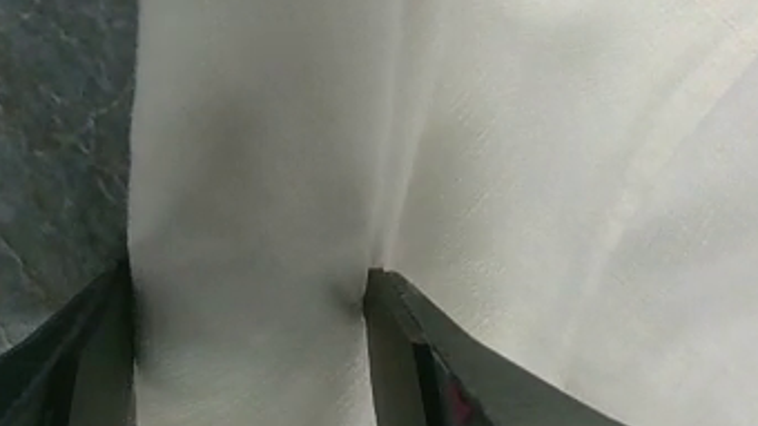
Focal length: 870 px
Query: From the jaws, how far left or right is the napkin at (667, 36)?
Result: Estimate: 8.2 centimeters to the right.
